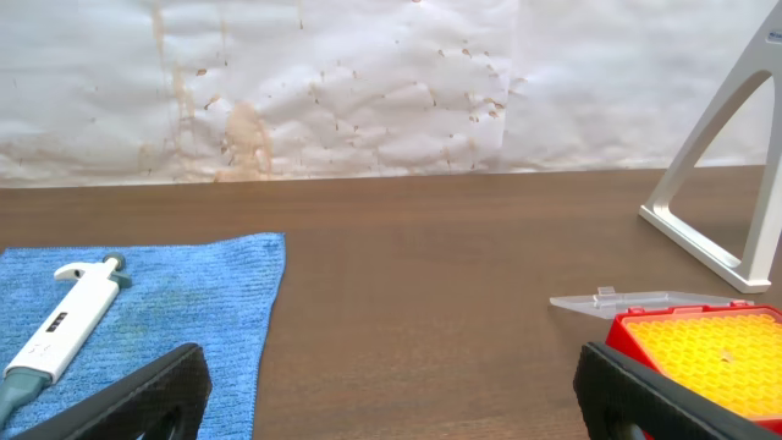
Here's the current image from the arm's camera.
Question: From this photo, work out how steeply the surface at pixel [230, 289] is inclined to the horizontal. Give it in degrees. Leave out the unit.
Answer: 3

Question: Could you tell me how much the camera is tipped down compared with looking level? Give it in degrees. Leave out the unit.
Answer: 30

